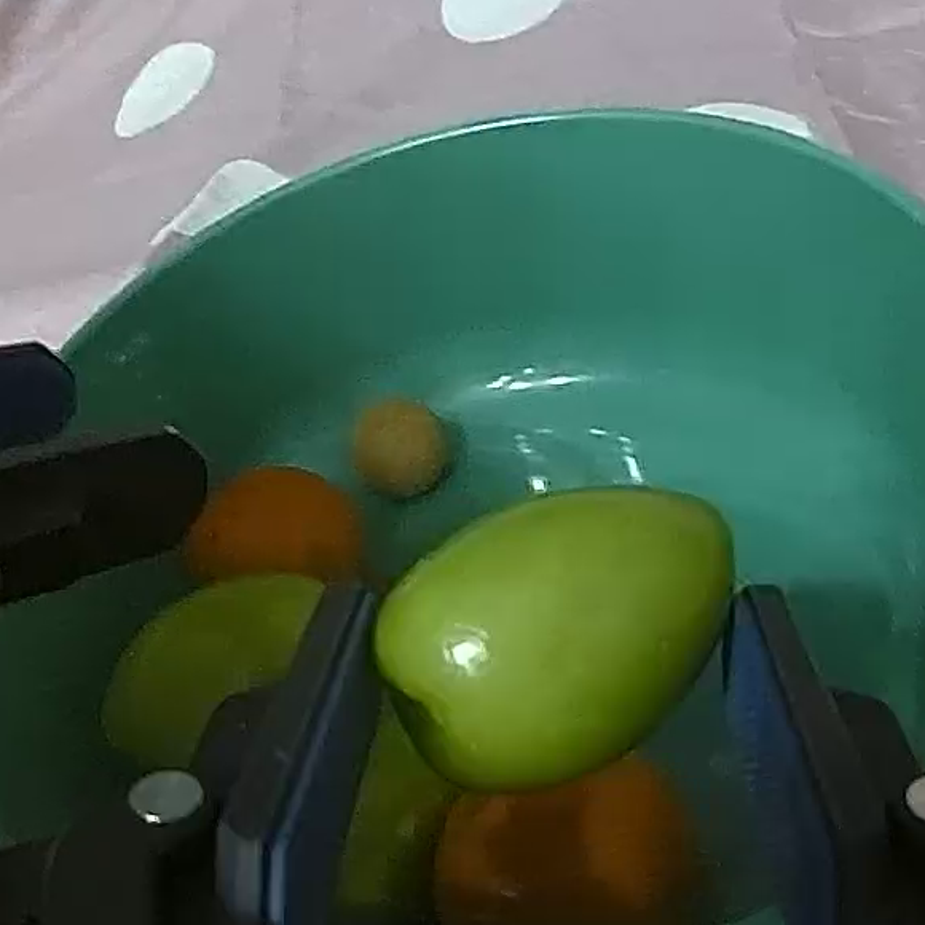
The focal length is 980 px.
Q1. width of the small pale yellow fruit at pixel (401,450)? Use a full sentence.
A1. From the image, the width of the small pale yellow fruit at pixel (401,450) is estimated at 25 mm.

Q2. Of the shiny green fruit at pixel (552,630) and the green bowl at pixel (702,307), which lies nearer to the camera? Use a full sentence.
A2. Of the shiny green fruit at pixel (552,630) and the green bowl at pixel (702,307), the shallower in depth is the shiny green fruit.

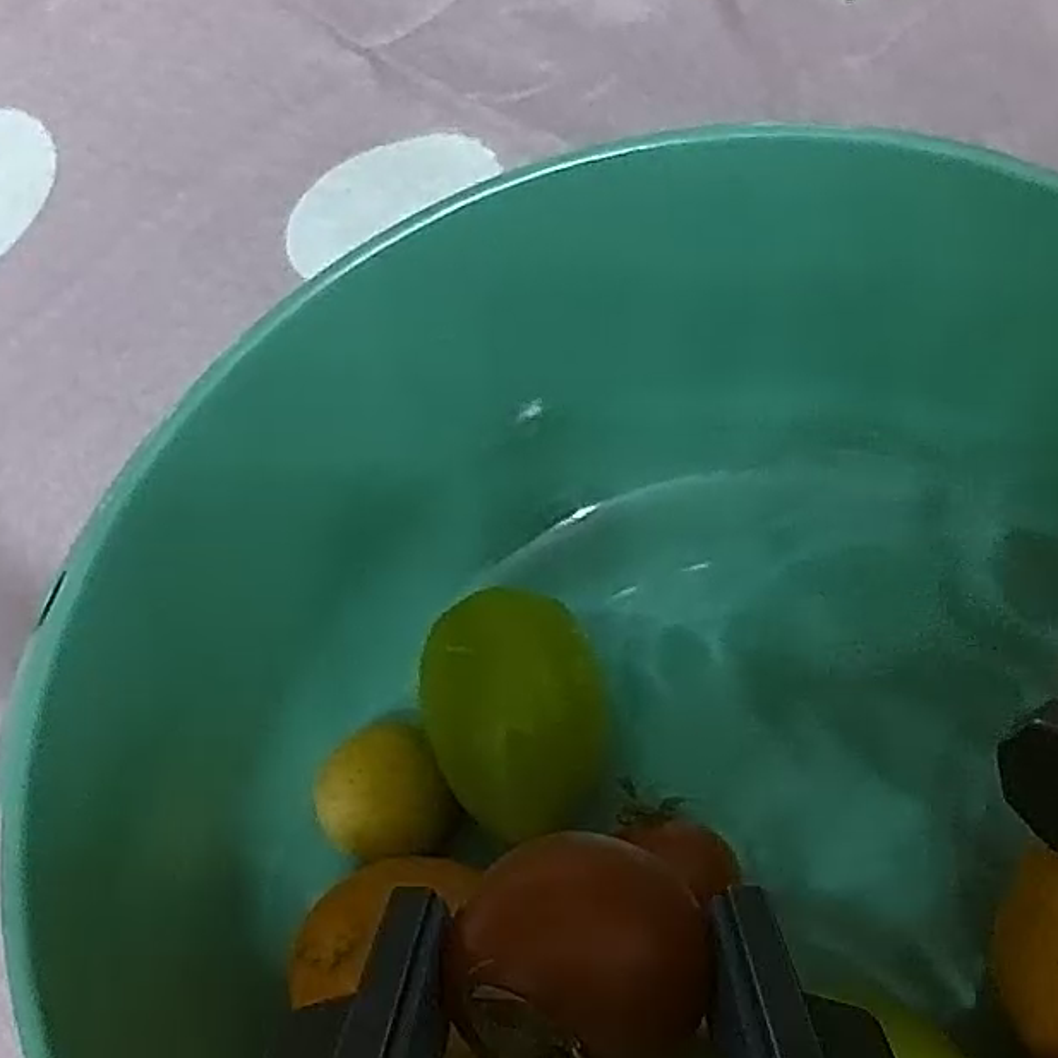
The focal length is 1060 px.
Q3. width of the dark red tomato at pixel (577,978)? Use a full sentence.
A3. From the image, the width of the dark red tomato at pixel (577,978) is estimated at 28 mm.

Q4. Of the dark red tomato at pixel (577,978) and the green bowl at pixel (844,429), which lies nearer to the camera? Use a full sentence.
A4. Of the dark red tomato at pixel (577,978) and the green bowl at pixel (844,429), the shallower in depth is the dark red tomato.

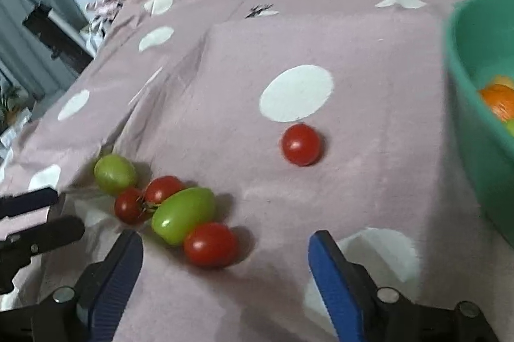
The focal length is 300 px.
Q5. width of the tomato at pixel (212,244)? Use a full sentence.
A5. From the image, the width of the tomato at pixel (212,244) is estimated at 31 mm.

